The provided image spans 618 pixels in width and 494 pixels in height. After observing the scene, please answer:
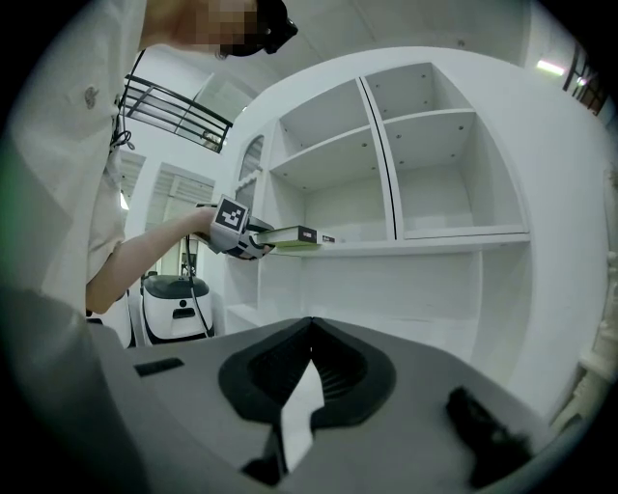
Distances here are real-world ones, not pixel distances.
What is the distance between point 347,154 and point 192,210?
0.46 m

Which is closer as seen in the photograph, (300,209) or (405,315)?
(405,315)

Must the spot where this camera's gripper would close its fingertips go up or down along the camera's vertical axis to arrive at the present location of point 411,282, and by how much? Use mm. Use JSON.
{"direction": "down", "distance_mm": 75}

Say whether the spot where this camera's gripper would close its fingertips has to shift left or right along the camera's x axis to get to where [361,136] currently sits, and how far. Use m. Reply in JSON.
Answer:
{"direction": "right", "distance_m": 0.154}

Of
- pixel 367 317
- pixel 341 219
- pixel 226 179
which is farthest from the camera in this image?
pixel 226 179

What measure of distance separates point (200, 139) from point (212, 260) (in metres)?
2.21

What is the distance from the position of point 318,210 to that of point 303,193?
13.1cm

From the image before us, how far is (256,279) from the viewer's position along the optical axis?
30.19 inches

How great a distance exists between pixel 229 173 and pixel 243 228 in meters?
1.72

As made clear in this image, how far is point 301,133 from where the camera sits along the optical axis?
671 millimetres

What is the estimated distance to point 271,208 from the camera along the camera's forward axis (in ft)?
1.77

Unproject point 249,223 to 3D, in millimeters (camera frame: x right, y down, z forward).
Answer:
(-140, -49, 318)

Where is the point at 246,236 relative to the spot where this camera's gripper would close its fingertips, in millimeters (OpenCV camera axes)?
(-112, -67, 150)

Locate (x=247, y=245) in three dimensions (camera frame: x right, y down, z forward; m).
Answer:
(-0.117, 0.002, 0.257)

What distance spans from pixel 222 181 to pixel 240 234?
185.6cm

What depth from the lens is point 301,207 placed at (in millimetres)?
698

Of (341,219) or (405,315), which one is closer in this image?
(405,315)

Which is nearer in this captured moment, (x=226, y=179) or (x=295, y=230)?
(x=295, y=230)

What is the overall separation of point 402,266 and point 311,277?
37.8cm

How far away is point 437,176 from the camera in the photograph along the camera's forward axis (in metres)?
0.40

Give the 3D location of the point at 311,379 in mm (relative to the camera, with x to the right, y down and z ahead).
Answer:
(3, 526, 445)

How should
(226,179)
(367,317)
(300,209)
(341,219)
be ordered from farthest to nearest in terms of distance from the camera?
(226,179) → (300,209) → (341,219) → (367,317)

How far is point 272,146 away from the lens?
0.55 meters

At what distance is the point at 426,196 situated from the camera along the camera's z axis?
424mm

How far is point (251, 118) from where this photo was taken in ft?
5.05

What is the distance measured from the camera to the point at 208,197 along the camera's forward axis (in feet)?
8.58

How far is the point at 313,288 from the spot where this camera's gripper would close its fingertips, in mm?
554
